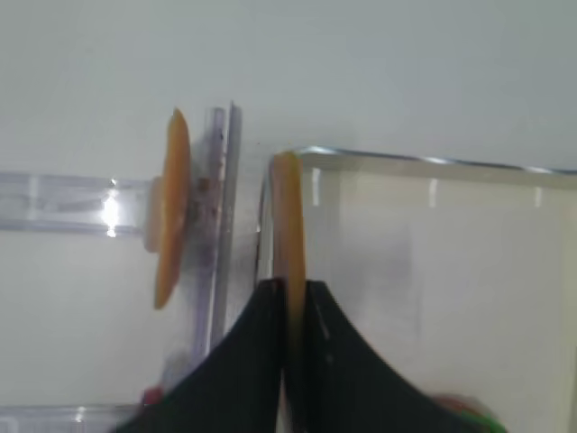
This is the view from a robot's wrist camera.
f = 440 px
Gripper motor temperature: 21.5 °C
<question>Need to know how much deeper the point at (551, 362) is than the point at (61, 335). Tell me briefly.</question>
<answer>About 5.0 cm further away.</answer>
<question>Which is nearest the camera out of the point at (372, 383) and the white tray near (433, 162)? Answer in a sentence.</question>
<answer>The point at (372, 383) sits closer.</answer>
<question>Tell me how far into the scene the point at (178, 176) sits, measured from the camera. Tell me briefly.</question>
<answer>Maybe 17.8 cm.</answer>
<question>Please report the distance between the lens and the point at (425, 101). Answer in a sentence.</question>
<answer>That's 29.7 cm.</answer>
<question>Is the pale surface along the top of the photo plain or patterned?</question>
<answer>Plain, with no pattern</answer>
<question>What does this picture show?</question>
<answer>A blurry close view of pale, clear-edged containers on a white surface, with thin orange strips and a dark shape at the bottom.</answer>
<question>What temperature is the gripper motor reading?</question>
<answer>21.5 °C</answer>
